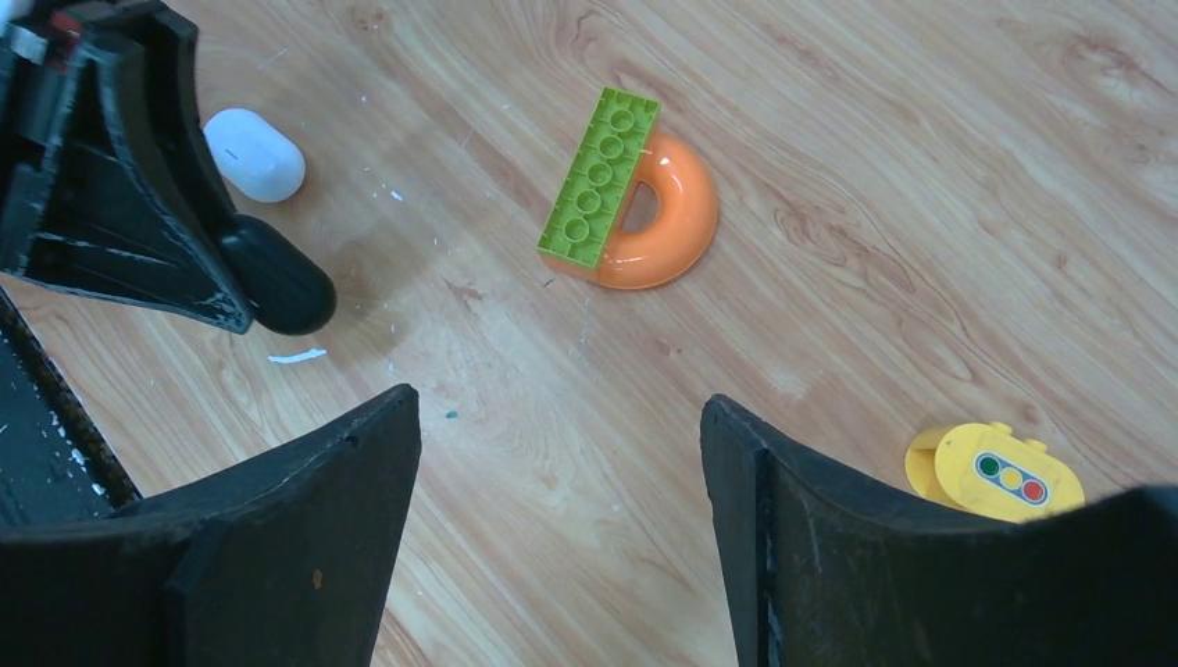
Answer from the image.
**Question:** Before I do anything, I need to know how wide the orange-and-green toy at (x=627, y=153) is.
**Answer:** 3.2 in

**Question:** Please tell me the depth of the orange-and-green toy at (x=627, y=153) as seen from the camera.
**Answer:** 12.1 in

